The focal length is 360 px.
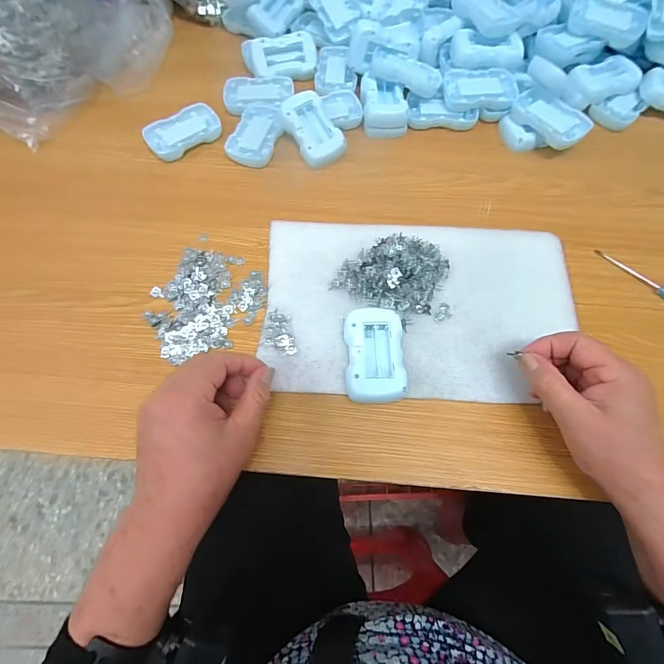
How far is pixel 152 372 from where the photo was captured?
1.108 feet

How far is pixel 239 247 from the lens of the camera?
39.3 centimetres

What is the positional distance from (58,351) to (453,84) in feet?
1.781

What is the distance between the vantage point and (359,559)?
3.039 ft

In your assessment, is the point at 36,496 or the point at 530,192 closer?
the point at 530,192

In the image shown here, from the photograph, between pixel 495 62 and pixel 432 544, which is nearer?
pixel 495 62

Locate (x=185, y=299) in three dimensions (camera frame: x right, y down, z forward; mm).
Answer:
(-147, -32, 363)

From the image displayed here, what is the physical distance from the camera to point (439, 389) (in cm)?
32.6

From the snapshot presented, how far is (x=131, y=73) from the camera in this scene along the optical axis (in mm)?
500

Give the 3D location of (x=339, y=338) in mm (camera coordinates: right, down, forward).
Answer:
(7, 6, 341)

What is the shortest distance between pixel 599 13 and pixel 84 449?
0.762m

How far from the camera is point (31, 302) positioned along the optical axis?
14.00 inches

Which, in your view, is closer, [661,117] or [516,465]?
[516,465]

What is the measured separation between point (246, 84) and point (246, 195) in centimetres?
17.2

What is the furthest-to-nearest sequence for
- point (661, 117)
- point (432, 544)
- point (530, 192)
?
point (432, 544) → point (661, 117) → point (530, 192)

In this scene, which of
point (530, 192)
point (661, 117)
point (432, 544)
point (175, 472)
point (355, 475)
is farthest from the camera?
point (432, 544)

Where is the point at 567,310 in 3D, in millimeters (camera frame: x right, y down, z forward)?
(234, -21, 359)

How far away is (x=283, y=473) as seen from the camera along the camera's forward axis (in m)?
0.304

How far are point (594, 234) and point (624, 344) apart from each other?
133 mm

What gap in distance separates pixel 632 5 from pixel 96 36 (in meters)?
0.681

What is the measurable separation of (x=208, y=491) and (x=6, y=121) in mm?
522

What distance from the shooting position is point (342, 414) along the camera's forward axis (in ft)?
1.061

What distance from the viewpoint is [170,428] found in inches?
9.43
